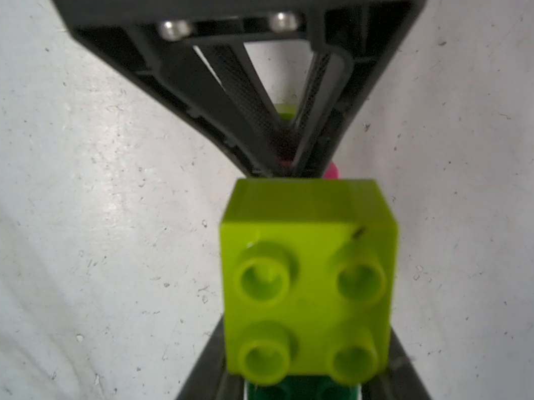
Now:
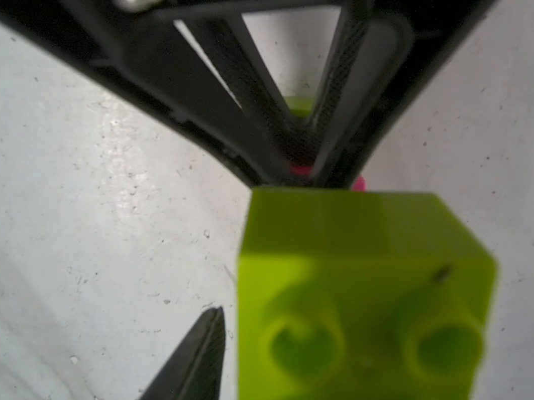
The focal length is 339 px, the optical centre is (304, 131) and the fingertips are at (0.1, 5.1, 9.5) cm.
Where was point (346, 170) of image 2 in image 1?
[319, 161]
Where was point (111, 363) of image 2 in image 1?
[113, 342]
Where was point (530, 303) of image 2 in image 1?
[491, 295]
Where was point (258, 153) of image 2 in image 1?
[251, 145]
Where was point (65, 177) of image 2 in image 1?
[83, 169]
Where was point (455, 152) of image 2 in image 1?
[421, 156]
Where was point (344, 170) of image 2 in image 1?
[317, 160]
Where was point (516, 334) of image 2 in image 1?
[479, 323]
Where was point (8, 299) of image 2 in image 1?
[24, 279]
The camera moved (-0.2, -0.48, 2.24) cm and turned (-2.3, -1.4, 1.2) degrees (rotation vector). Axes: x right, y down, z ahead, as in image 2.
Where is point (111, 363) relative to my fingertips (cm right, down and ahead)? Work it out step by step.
Match in image 1: (113, 342)
Lens distortion: small
With the camera's turn undone = (113, 342) rotated by (2.3, 1.4, -1.2) degrees = (132, 325)
Shift in y = 325 - 363 = -38 px
Pixels from centre = 325 - 131 = 194 px
Depth = (focal length * move down - pixels from centre * move ahead) / shift = (339 * (-0.48) - 194 * 2.24) / (-38) = (-162.72 - 434.56) / (-38) = -597.28 / (-38) = 15.7 cm
Right of the camera ≈ -9.0 cm
Down from the camera ≈ 10.0 cm
From the fingertips = (right, down, depth) - fingertips = (-9.0, 10.0, 15.7) - (0.1, 5.1, 9.5) = (-9.1, 4.9, 6.2) cm
Would closing now pinch that exact spot? no
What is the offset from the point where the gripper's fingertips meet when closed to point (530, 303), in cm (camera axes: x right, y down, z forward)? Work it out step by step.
Match in image 1: (491, 295)
Lens distortion: small
With the camera's turn undone = (491, 295) rotated by (2.3, 1.4, -1.2) degrees = (502, 277)
Shift in x = 502 - 530 = -28 px
Pixels from centre = 502 - 304 = 198 px
Depth = (focal length * move right - pixels from centre * move ahead) / shift = (339 * (-0.2) - 198 * 2.24) / (-28) = (-67.8 - 443.52) / (-28) = -511.32 / (-28) = 18.3 cm
Right of the camera ≈ 12.3 cm
Down from the camera ≈ 8.7 cm
From the fingertips = (right, down, depth) - fingertips = (12.3, 8.7, 18.3) - (0.1, 5.1, 9.5) = (12.2, 3.6, 8.8) cm
Would closing now pinch that exact spot? no
